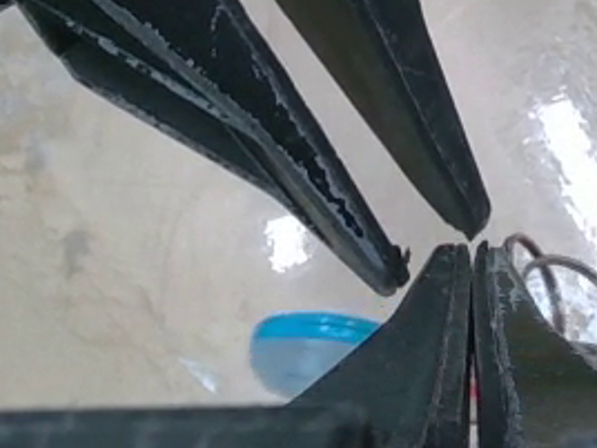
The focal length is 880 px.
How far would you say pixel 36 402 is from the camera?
16.49 inches

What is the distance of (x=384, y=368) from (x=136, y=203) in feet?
1.166

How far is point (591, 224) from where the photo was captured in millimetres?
354

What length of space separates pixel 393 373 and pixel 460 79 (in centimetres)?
32.5

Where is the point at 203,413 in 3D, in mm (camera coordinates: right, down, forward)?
(-4, 7, 37)

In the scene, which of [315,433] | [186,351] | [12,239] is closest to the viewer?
[315,433]

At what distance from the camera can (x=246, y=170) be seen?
0.538 ft

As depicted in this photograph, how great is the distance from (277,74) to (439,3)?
0.303m

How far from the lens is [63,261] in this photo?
44.0cm

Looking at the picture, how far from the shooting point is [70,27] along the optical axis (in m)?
0.167

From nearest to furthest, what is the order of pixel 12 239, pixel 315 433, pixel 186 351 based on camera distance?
pixel 315 433 < pixel 186 351 < pixel 12 239

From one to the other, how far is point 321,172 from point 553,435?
0.076 metres

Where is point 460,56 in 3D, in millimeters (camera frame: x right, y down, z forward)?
(75, -78, 403)

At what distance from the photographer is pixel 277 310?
392mm

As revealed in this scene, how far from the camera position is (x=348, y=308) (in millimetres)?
381

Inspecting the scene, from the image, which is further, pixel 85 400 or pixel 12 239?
pixel 12 239

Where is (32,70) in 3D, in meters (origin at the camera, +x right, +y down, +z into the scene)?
(-0.136, -0.082, 0.490)

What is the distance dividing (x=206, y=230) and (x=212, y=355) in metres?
0.058

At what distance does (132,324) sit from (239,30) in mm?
301

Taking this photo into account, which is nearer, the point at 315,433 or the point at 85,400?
the point at 315,433

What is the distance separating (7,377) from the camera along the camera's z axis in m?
0.429

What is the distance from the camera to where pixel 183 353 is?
0.401 m
